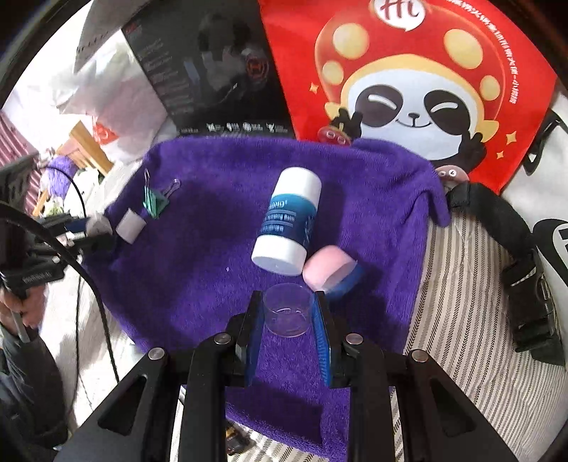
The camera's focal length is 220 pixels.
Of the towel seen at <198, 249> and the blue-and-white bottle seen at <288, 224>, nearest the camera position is the blue-and-white bottle.
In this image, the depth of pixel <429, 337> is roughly 122 mm.
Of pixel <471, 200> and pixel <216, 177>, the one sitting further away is pixel <216, 177>.
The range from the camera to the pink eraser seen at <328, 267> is 138 mm.
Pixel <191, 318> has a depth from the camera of 161 mm.
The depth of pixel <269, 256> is 134 mm.
